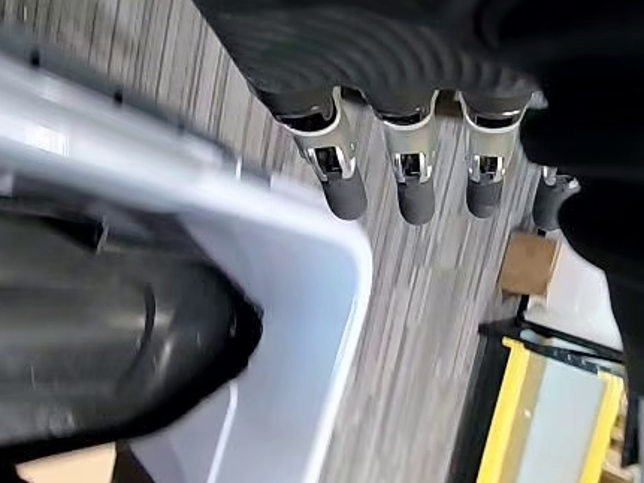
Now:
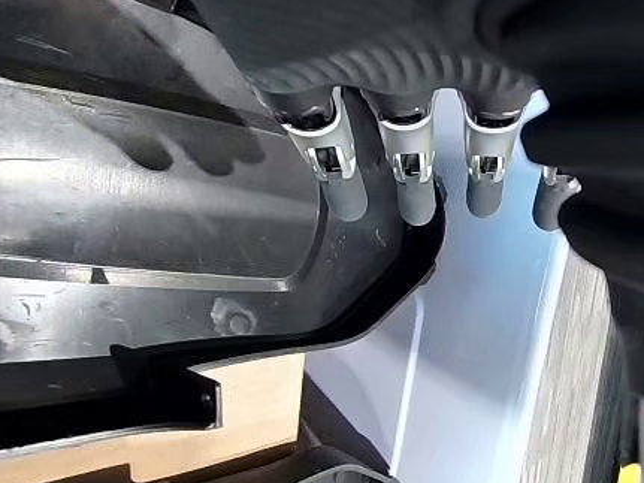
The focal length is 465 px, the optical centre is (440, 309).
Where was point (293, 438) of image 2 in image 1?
out of view
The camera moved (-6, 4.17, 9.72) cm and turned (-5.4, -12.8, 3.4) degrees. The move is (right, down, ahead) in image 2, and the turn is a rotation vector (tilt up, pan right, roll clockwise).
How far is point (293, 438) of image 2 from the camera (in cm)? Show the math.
Match in image 1: out of view, so can't triangulate
Depth ~ 31.6 cm
